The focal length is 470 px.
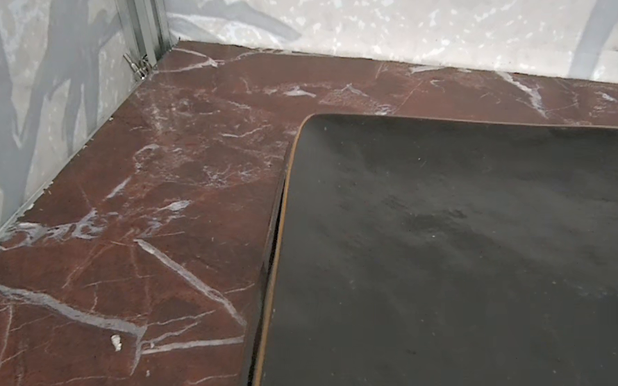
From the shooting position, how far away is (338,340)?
15.9 centimetres

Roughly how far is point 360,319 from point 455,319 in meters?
0.034

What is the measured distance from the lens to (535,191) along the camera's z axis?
0.721 feet

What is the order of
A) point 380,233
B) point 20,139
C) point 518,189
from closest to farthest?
point 380,233 → point 518,189 → point 20,139

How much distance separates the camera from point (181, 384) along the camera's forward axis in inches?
7.52

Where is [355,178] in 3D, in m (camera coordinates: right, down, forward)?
(0.021, -0.005, 0.225)

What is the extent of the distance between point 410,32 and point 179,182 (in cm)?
25.5

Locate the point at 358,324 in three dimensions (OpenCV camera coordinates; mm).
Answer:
(17, 45, 165)

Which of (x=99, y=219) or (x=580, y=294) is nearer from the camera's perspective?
(x=580, y=294)

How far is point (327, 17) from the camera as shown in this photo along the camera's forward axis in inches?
17.52

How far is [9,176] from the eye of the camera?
0.336 meters

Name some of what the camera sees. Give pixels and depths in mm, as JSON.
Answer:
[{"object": "square plates", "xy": [521, 341], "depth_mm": 162}]

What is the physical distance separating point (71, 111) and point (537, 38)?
393 millimetres

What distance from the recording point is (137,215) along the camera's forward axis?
10.62 inches

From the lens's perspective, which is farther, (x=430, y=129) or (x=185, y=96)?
(x=185, y=96)

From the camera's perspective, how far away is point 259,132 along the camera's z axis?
333 mm

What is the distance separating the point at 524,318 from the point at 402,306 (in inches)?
1.71

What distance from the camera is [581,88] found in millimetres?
374
